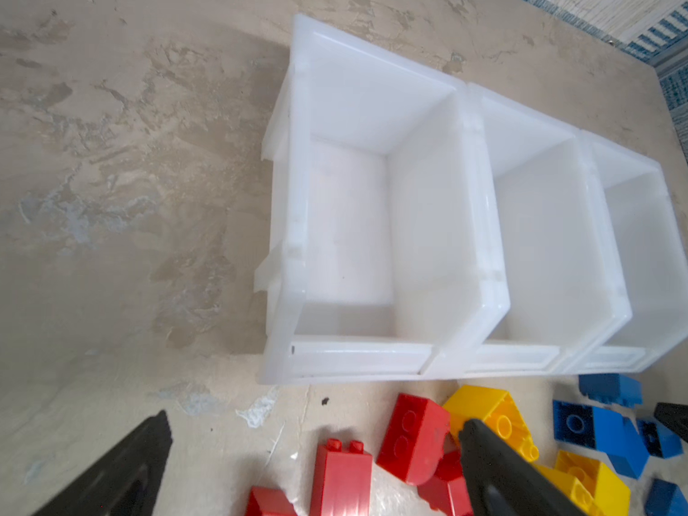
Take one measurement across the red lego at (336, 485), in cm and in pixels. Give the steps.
Physical span: about 3.4 cm
Opposite edges: (313, 484), (370, 488)
Span in pixels = sqrt((370 - 313)^2 + (488 - 484)^2) = 57 px
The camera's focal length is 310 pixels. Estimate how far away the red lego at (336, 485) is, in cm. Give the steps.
Depth = focal length * physical span / span in pixels = 310 * 3.4 / 57 = 18.5 cm
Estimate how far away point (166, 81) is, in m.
0.210
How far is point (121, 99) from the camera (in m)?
0.197
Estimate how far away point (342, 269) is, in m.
0.223
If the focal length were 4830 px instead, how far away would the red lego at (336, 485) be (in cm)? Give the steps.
Depth = focal length * physical span / span in pixels = 4830 * 3.4 / 57 = 288.1 cm
